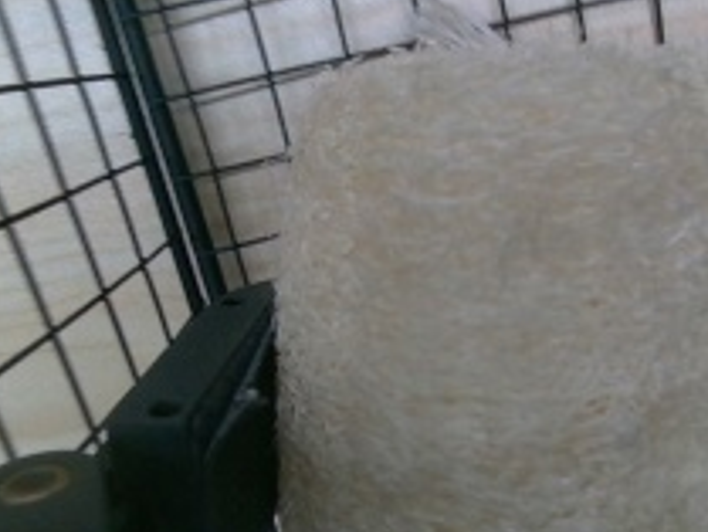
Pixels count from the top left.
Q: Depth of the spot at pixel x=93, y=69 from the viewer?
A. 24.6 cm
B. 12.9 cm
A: B
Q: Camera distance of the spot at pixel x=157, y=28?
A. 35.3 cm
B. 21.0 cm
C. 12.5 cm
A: C
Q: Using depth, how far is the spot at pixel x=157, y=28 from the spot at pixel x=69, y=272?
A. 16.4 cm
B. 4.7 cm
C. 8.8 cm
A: B
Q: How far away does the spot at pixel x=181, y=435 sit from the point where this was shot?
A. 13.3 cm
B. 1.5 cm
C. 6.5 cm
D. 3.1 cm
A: C
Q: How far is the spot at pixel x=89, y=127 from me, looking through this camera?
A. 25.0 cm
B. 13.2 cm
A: B
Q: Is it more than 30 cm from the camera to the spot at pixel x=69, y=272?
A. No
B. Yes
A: A
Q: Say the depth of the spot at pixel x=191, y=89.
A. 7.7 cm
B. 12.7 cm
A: B
